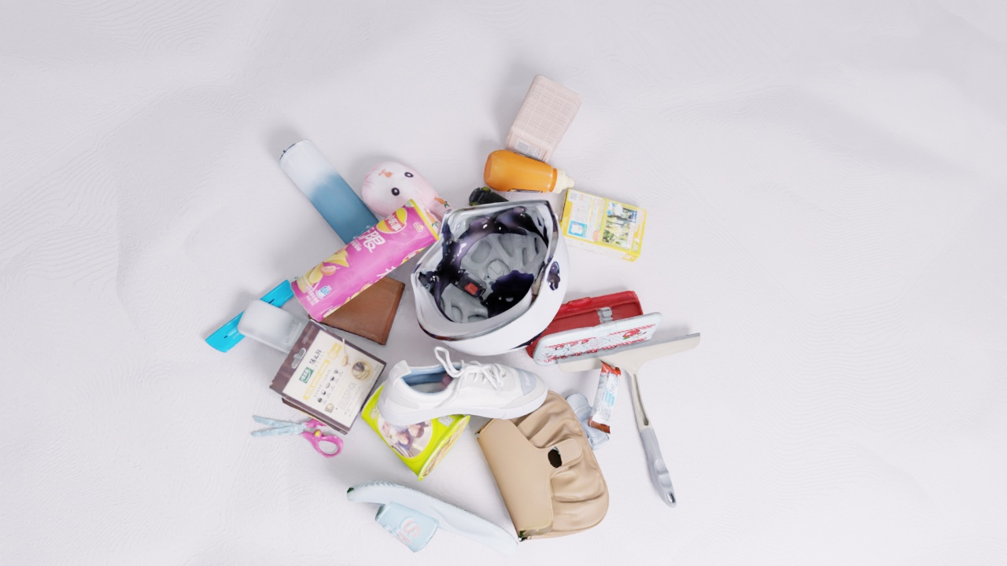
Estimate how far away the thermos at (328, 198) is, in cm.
110.5
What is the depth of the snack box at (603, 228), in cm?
118.9
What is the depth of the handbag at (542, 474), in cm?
102.0
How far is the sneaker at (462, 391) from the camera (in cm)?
97.1
